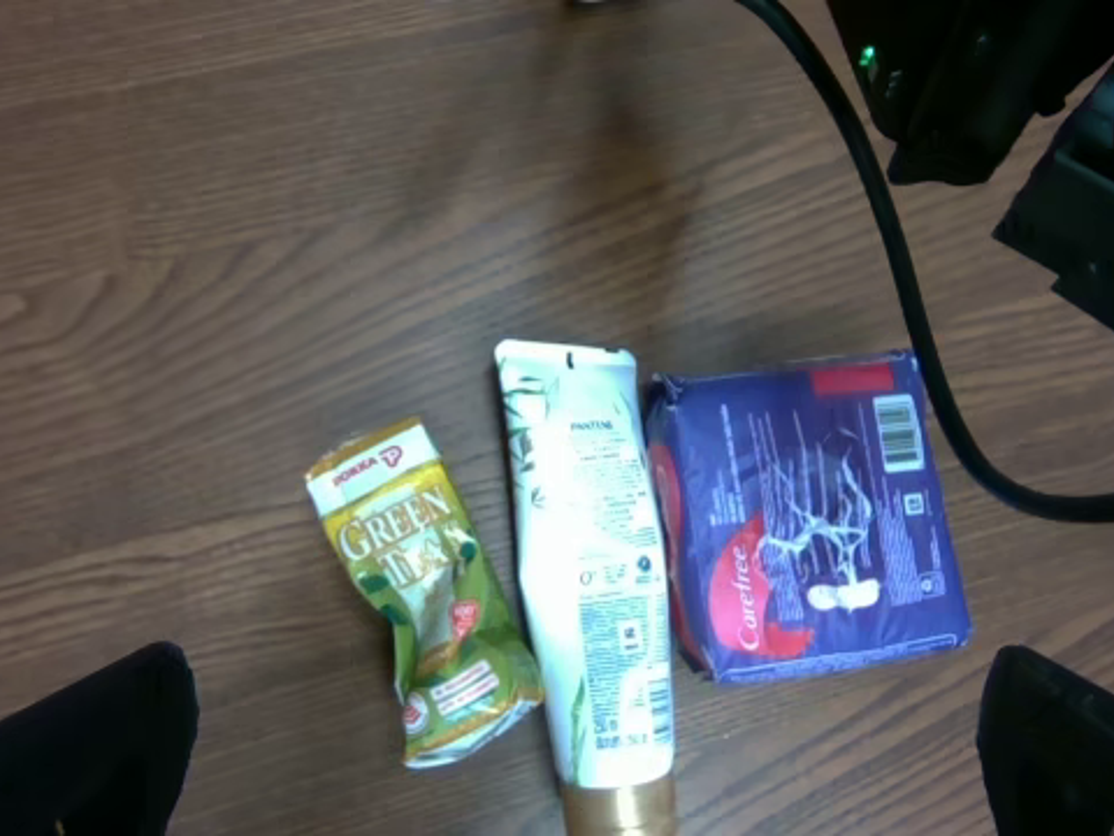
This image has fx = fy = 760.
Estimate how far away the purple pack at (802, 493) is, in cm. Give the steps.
Real span: about 12.3 cm
Endpoints: (784, 370), (829, 671)
Span in the image = sqrt((829 - 784)^2 + (671 - 370)^2) = 304 px
Depth = focal length * real span / span in the image = 760 * 12.3 / 304 = 30.8 cm
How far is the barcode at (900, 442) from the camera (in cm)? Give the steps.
Real span: about 3.1 cm
Endpoints: (893, 396), (905, 470)
Span in the image = sqrt((905 - 893)^2 + (470 - 396)^2) = 75 px
Depth = focal length * real span / span in the image = 760 * 3.1 / 75 = 31.4 cm
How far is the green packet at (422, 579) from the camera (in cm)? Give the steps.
Real span: about 12.7 cm
Endpoints: (371, 435), (482, 744)
Span in the image = sqrt((482 - 371)^2 + (744 - 435)^2) = 328 px
Depth = focal length * real span / span in the image = 760 * 12.7 / 328 = 29.4 cm
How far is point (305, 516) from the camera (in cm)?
33.8
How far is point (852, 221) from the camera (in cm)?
39.3
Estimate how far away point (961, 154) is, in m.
0.165
